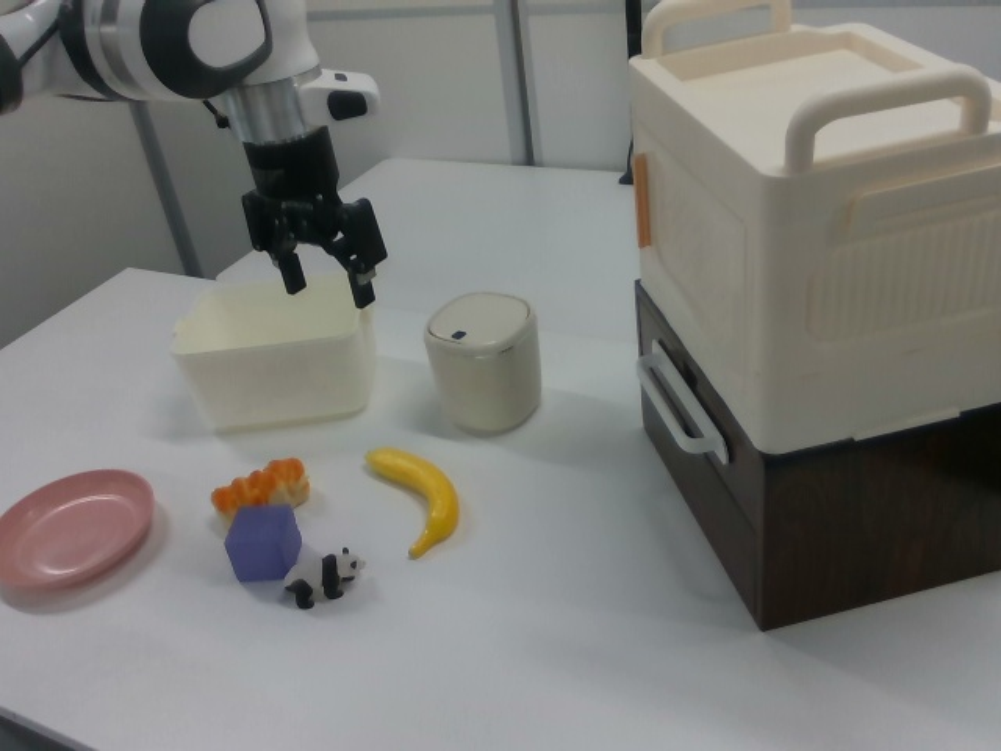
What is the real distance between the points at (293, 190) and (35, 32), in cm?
22.4
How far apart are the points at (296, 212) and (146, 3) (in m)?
0.236
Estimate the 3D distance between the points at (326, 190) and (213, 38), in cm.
17.6
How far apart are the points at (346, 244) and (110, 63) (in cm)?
24.7
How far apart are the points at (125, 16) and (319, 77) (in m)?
0.170
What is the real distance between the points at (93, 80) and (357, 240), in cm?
24.0
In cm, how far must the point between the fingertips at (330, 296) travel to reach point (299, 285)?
4.4
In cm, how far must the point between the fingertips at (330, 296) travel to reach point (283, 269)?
5.3
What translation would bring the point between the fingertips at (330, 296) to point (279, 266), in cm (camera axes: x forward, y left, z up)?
0.2, 5.1, 2.9
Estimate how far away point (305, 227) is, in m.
0.855
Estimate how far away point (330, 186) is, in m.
0.841
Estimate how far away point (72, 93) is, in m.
0.747
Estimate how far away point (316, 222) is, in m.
0.856
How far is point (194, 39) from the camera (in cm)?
68.0
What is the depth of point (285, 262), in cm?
92.1
